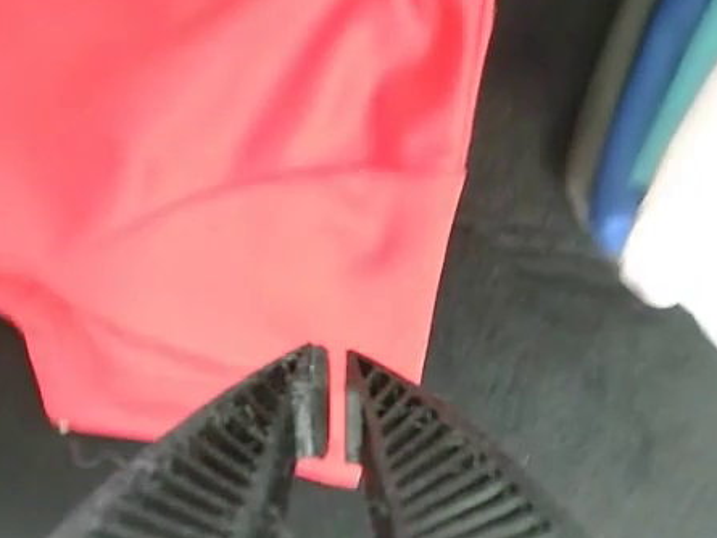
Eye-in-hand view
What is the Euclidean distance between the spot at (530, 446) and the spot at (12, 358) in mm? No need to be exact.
183
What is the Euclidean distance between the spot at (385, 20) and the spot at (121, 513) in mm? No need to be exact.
176
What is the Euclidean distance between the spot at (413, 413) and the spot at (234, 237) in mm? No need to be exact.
140
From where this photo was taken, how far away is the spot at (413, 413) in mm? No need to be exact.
110
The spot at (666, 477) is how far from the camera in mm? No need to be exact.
270
